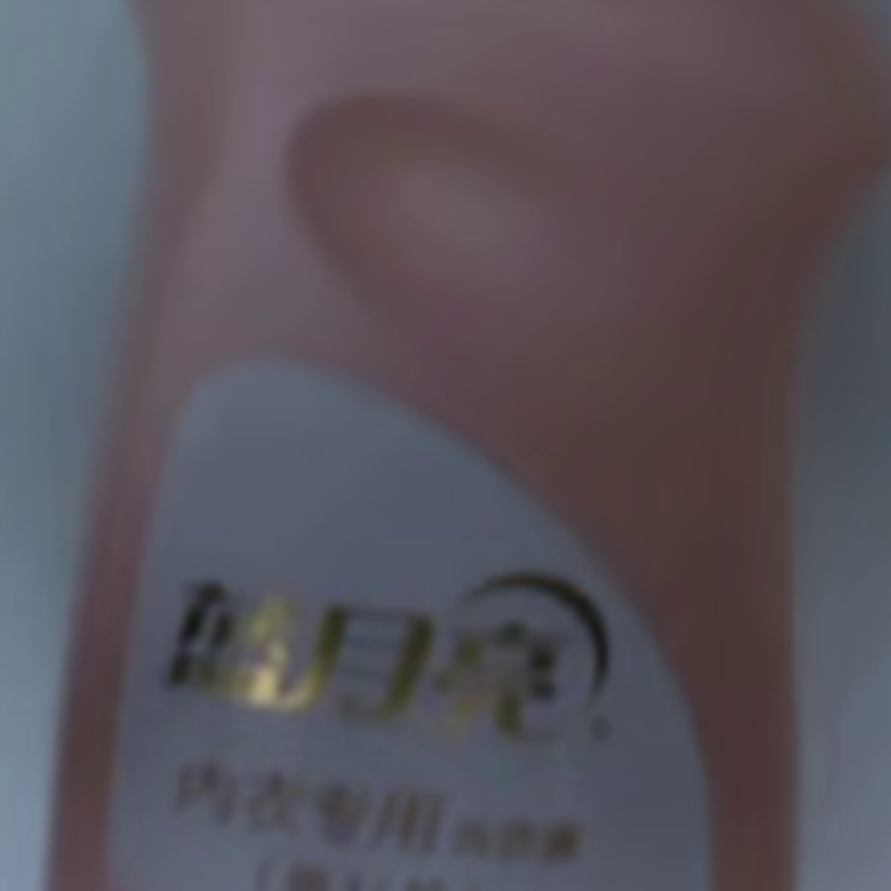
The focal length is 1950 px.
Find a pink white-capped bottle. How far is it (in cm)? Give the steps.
Pixel: (461, 429)
Opposite edges: (131, 304), (796, 366)
Size in pixels = sqrt((796 - 131)^2 + (366 - 304)^2) = 668 px
True size ≈ 4.8 cm
Depth = focal length * true size / size in pixels = 1950 * 4.8 / 668 = 14.0 cm
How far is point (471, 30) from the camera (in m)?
0.12
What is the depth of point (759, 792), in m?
0.14
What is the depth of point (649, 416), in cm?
13.1
